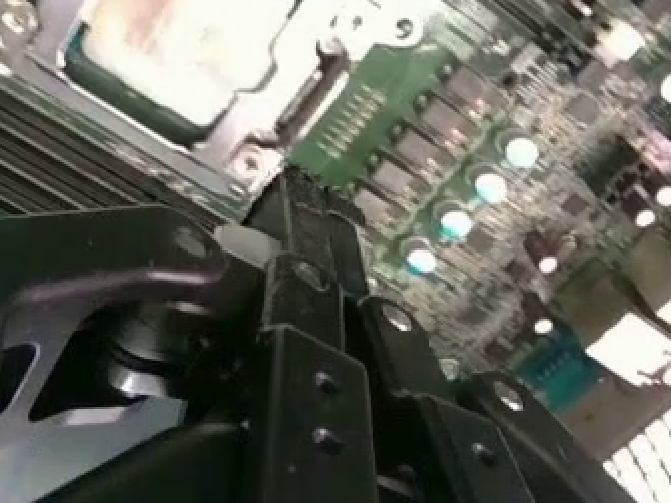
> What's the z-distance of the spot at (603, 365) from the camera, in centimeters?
About 24.9 cm.
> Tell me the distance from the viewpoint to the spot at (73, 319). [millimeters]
About 92 mm.
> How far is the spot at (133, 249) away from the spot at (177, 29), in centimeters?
About 10.6 cm.
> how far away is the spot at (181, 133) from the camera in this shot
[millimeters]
About 209 mm.
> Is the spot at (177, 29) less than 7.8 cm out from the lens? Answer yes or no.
No.
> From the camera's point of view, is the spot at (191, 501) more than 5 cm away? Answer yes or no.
Yes.
